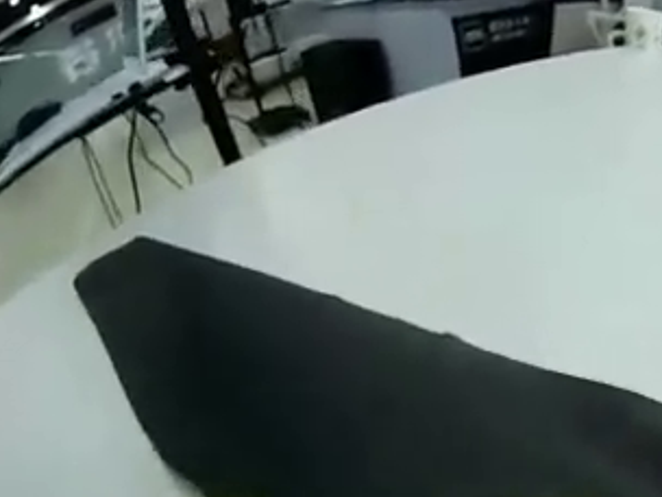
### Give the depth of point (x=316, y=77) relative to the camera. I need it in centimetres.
254.0 cm

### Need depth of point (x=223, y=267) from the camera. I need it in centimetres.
32.7 cm

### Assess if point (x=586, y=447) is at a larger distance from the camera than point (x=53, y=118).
No

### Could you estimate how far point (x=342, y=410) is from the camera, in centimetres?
19.5 cm

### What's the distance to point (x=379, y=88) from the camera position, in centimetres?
240.9 cm

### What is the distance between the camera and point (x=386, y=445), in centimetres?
17.3 cm

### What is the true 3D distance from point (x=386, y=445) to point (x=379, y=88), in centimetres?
244.4 cm

